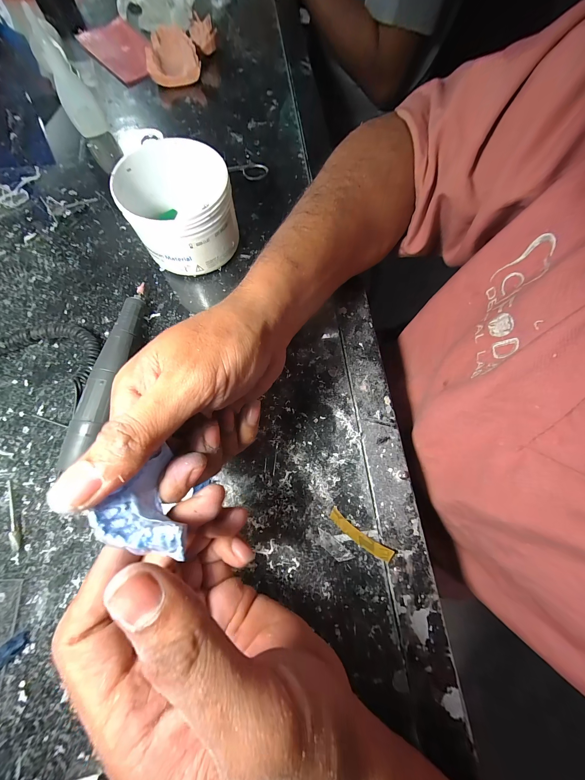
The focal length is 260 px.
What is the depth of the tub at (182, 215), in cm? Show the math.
Edge pixels: (175, 137), (175, 274)
Real size ≈ 12.5 cm
Size in pixels = 274 − 137 = 137 px
Distance = focal length × real size / size in pixels = 260 × 12.5 / 137 = 23.7 cm
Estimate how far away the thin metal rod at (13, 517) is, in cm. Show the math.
Edge pixels: (11, 482), (14, 552)
Real size ≈ 5.0 cm
Size in pixels = √((14 − 11)² + (552 − 482)²) = 70 px
Distance = focal length × real size / size in pixels = 260 × 5.0 / 70 = 18.6 cm
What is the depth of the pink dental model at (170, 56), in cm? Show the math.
Edge pixels: (173, 25), (173, 88)
Real size ≈ 7.9 cm
Size in pixels = 88 − 25 = 63 px
Distance = focal length × real size / size in pixels = 260 × 7.9 / 63 = 32.6 cm
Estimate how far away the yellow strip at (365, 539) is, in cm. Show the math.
Edge pixels: (330, 514), (391, 559)
Real size ≈ 5.7 cm
Size in pixels = √((391 − 330)² + (559 − 514)²) = 76 px
Distance = focal length × real size / size in pixels = 260 × 5.7 / 76 = 19.5 cm
